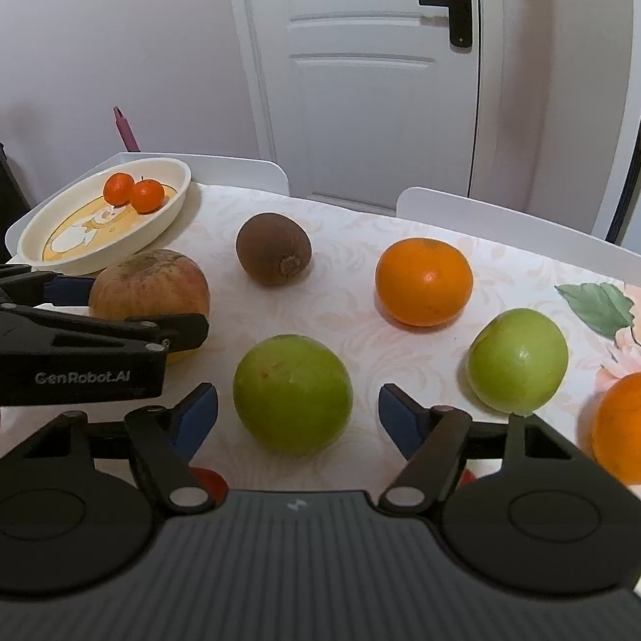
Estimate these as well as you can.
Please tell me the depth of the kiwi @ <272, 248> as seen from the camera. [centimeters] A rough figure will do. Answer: 24 centimeters, roughly.
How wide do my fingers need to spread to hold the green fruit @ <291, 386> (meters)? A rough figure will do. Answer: I'd put it at 0.05 meters.
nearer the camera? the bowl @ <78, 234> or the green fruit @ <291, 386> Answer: It's the green fruit.
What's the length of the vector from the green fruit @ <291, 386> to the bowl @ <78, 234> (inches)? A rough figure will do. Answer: They're about 13 inches apart.
